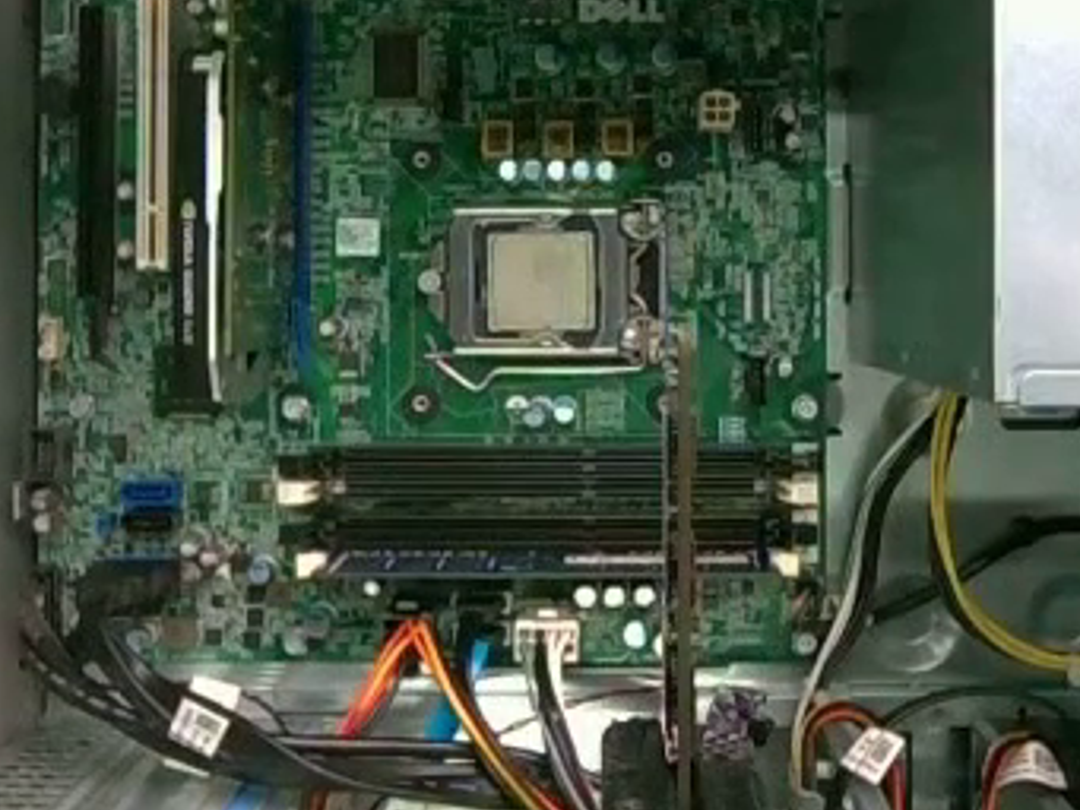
Query: Considering the location of the motherboard at 394,200, what displacement along the camera's left/right, up/down and forward/back would the CPU socket at 549,283 need to reach it? I need it in meters.
Result: Left: 0.048 metres / up: 0.025 metres / forward: 0.006 metres
Query: The gripper's maximum opening is 0.1 metres. Is the CPU socket narrow enough to go between the fingers? Reply YES or NO.
Result: YES
